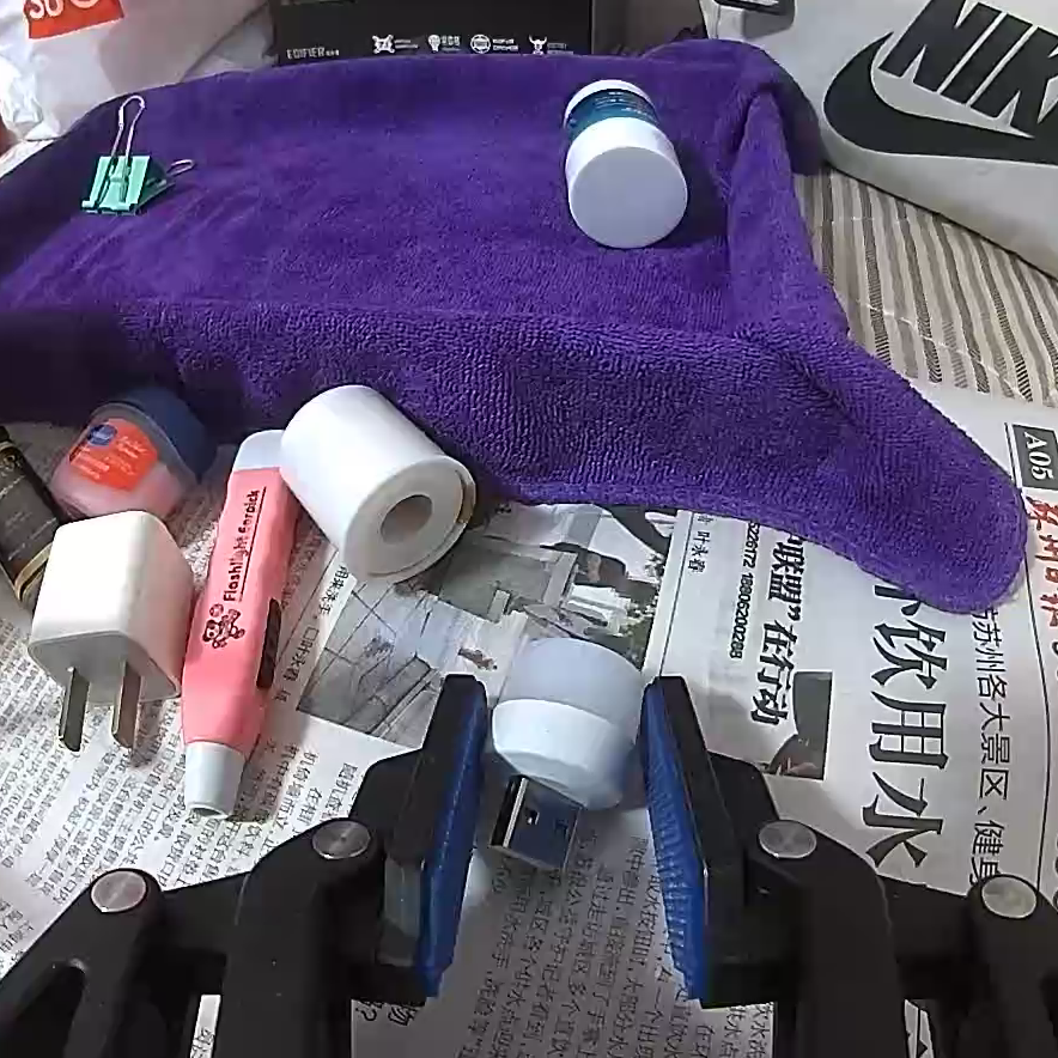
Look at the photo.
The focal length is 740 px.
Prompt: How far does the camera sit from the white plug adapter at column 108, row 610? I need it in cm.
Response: That's 11.2 cm.

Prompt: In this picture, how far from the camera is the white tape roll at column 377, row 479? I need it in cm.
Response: Its depth is about 12.8 cm.

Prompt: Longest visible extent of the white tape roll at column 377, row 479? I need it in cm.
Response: About 4.1 cm.

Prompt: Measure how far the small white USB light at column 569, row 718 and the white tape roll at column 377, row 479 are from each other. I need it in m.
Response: Roughly 0.055 m.

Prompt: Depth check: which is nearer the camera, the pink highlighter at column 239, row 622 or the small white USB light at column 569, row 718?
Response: I'd say the small white USB light.

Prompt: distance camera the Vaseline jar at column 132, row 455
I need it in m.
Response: It's 0.145 m away.

